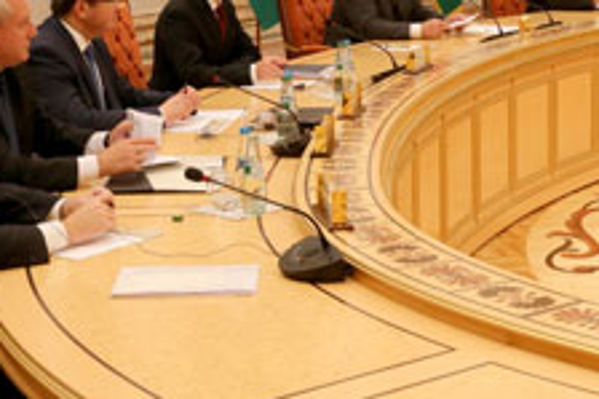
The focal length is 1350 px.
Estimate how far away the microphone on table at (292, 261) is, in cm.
271.1
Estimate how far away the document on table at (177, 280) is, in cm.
269.1
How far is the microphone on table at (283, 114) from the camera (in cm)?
399.8
